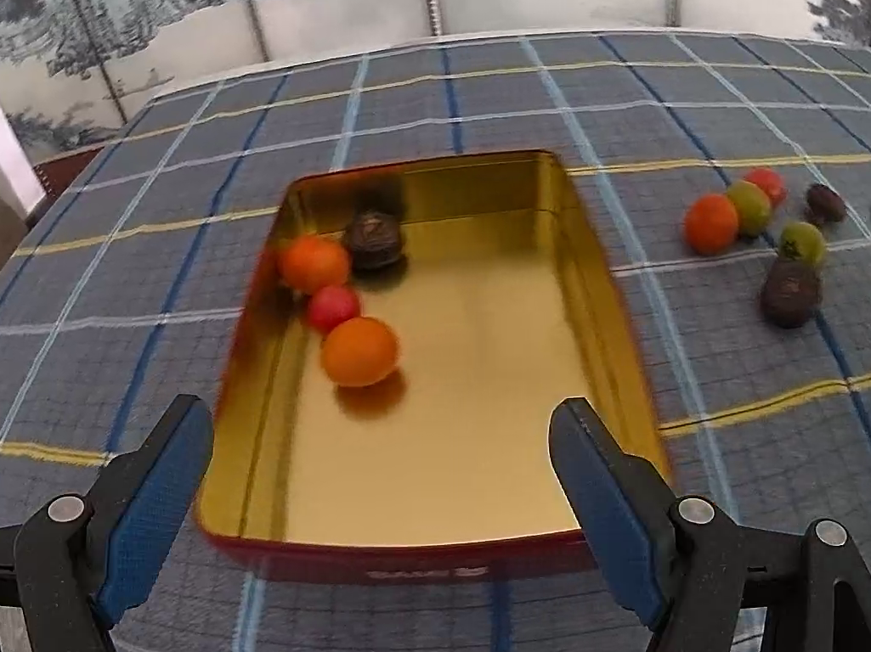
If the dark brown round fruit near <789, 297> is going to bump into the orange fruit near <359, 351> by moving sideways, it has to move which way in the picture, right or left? left
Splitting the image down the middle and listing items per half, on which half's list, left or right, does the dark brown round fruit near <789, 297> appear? right
